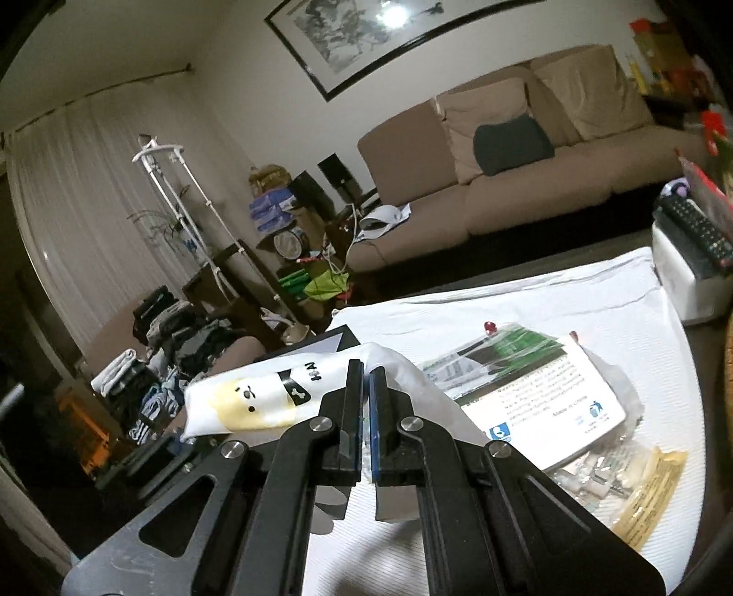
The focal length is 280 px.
Depth estimate for point (x=244, y=452), please.
A. 0.034 meters
B. 0.126 meters
C. 0.065 meters
Answer: C
Tell me if point (x=516, y=168) is farther away than point (x=465, y=173).
A. No
B. Yes
Answer: A
Between point (x=456, y=448) and point (x=208, y=272), which is at greater depth?
A. point (x=208, y=272)
B. point (x=456, y=448)
Answer: A
Check which of point (x=522, y=97) and point (x=568, y=254) is farther from the camera.
A. point (x=568, y=254)
B. point (x=522, y=97)
Answer: B
Between point (x=208, y=272) and point (x=456, y=448), how far is it?
A. 1.516 meters
B. 0.624 meters
C. 0.973 meters
D. 2.363 meters
Answer: A
I'm wondering how far point (x=522, y=97) is from point (x=244, y=452).
A. 0.858 meters
B. 0.229 meters
C. 1.660 meters
D. 0.443 meters
Answer: C
